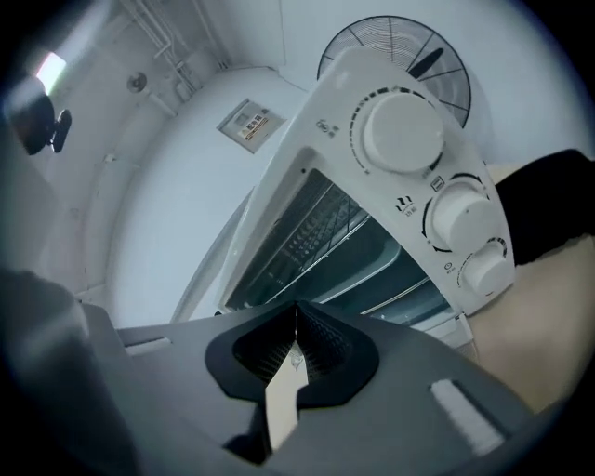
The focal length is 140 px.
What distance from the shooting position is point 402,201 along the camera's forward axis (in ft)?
0.233

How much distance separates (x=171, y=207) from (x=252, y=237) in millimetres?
1584

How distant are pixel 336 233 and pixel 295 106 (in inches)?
54.73

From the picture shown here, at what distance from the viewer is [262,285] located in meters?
0.340

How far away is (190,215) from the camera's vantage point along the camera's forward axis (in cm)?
110.2

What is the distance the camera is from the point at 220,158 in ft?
3.551

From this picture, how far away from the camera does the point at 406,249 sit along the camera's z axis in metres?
0.088

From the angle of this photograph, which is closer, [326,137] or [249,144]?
[326,137]

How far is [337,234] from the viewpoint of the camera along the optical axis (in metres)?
0.365

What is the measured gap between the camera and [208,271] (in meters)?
1.258

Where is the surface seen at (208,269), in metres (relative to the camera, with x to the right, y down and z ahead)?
(-0.911, 0.354, 1.255)

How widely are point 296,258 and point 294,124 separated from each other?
407mm

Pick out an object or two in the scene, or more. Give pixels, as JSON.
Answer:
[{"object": "wire rack", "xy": [316, 231]}]

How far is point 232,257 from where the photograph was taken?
14.8 cm

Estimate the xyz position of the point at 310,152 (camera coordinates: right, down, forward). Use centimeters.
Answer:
(0.7, -4.9, 7.9)

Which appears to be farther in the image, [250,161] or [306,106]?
[250,161]
